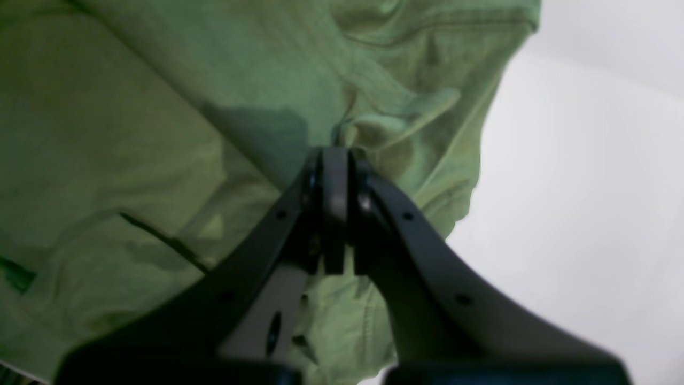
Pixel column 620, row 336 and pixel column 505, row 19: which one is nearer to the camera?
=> pixel column 505, row 19
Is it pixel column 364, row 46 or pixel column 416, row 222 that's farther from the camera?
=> pixel column 364, row 46
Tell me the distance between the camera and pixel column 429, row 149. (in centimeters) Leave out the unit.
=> 16.6
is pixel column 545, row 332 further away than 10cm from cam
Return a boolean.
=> False
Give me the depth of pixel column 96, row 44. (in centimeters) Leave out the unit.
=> 14.0
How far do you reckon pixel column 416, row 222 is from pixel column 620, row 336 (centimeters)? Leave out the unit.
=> 40.8
